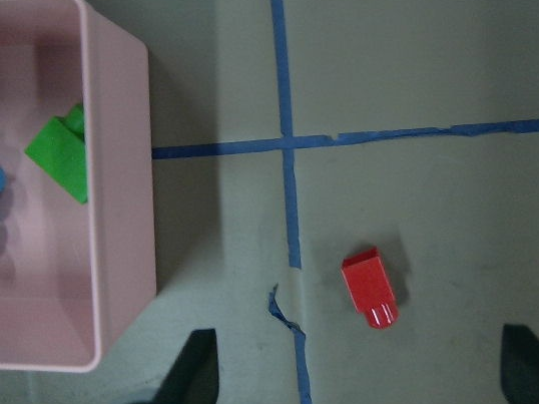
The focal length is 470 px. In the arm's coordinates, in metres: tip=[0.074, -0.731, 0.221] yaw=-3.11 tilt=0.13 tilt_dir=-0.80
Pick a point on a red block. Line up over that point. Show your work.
Red block: at (364, 272)
Where the gripper would land: (362, 235)
Offset right in the picture ≈ 0.001 m
Offset up in the picture ≈ -0.023 m
Picture right, in the arm's axes = (cos(yaw), sin(yaw)) = (cos(-3.11), sin(-3.11)) = (-1.000, -0.032)
Picture up, in the arm's axes = (-sin(yaw), cos(yaw)) = (0.032, -1.000)
Move = offset right × picture right + offset up × picture up = 0.001 × (-1.000, -0.032) + (-0.023) × (0.032, -1.000) = (-0.002, 0.023) m
New position = tip + move = (0.074, -0.731) + (-0.002, 0.023) = (0.072, -0.708) m
Length of the move = √((-0.002)² + 0.023²) = 0.023 m
Lined up to begin with (within 0.02 m)? 0.023 ≥ 0.02, so no
